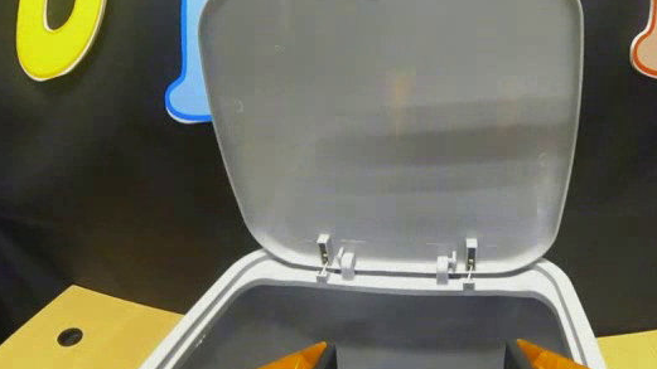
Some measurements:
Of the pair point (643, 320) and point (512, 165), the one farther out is point (643, 320).
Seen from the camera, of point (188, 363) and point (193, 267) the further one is point (193, 267).
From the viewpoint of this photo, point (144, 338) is 0.550 m away.
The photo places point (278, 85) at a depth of 0.195 m.
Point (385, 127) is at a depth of 0.192 m.
